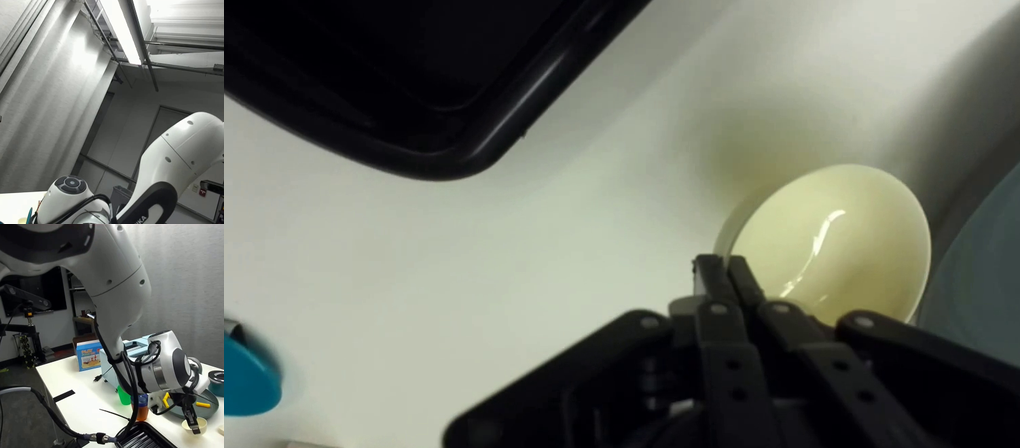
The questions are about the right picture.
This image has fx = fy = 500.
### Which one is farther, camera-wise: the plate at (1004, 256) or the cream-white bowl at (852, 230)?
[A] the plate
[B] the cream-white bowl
A

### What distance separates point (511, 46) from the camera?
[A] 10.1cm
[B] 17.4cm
B

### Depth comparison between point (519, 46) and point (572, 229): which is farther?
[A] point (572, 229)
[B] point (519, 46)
A

